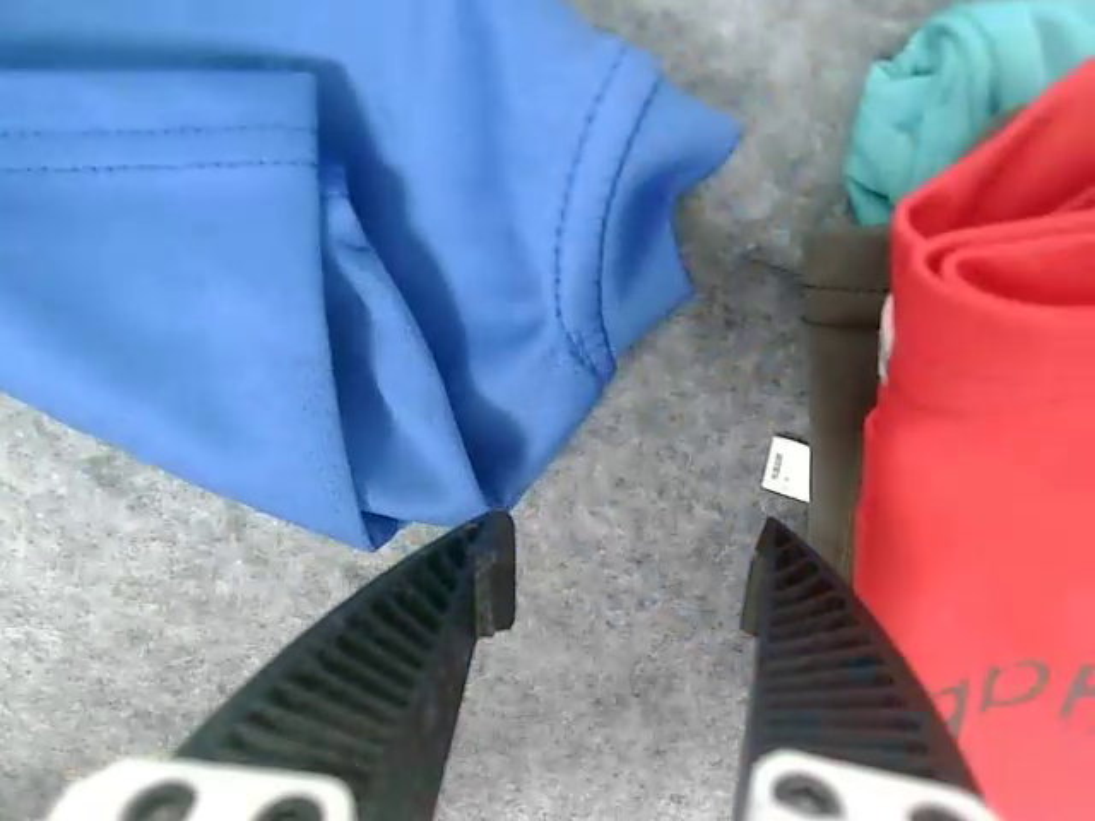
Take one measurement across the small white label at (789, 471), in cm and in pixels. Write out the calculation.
Physical span ≈ 1.4 cm
Opposite edges: (785, 494), (797, 439)
Span in the image = √((797 - 785)² + (494 - 439)²) = 56 px
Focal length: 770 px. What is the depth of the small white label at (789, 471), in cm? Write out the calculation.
Depth = focal length × physical span / span in the image = 770 × 1.4 / 56 = 19.2 cm
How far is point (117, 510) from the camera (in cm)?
19.0
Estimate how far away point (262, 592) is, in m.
0.200
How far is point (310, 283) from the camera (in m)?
0.150
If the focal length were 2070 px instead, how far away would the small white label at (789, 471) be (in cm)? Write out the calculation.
Depth = focal length × physical span / span in the image = 2070 × 1.4 / 56 = 51.8 cm
